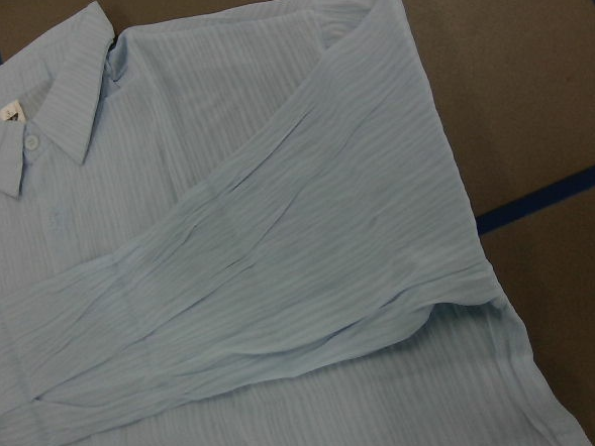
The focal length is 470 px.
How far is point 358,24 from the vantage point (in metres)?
0.292

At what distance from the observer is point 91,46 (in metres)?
0.357

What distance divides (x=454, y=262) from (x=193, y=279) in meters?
0.166

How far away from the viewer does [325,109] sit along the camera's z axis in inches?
11.44

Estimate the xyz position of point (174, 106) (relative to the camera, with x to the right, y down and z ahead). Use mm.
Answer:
(-88, -84, 334)

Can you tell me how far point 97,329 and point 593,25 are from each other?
362mm

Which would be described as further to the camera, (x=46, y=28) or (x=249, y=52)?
(x=46, y=28)

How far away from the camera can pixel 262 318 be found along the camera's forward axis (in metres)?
0.290

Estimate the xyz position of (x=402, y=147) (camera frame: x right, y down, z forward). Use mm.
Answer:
(59, -42, 264)

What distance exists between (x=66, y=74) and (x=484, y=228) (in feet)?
1.085

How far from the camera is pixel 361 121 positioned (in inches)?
10.91

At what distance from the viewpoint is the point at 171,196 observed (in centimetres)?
32.7

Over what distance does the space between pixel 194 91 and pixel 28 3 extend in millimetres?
196

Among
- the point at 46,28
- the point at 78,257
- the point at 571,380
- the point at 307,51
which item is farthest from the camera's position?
the point at 46,28

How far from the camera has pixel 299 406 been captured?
0.280m

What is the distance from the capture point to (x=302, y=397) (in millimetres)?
280

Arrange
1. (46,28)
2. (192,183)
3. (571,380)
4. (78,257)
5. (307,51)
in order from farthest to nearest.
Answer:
(46,28) → (78,257) → (192,183) → (307,51) → (571,380)

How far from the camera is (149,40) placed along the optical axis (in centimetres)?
34.4

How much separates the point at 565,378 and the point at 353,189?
0.148 meters

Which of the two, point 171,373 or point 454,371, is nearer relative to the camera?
point 454,371

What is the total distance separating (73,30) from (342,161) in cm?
25.6

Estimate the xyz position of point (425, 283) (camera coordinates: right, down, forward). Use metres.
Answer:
(0.067, 0.031, 0.244)

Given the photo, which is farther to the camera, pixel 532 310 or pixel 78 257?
pixel 78 257
